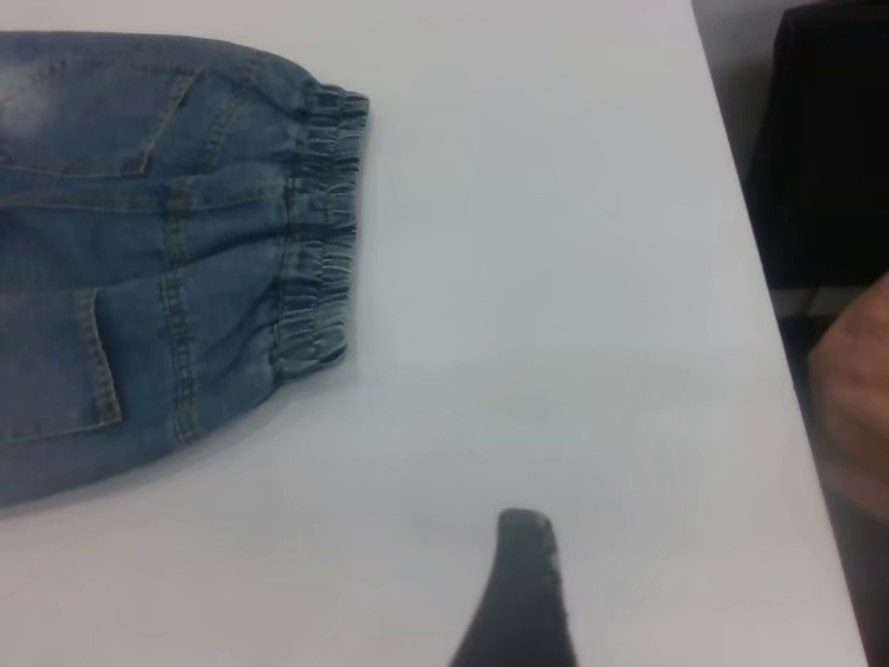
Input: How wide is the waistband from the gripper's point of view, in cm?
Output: 4.1 centimetres, roughly.
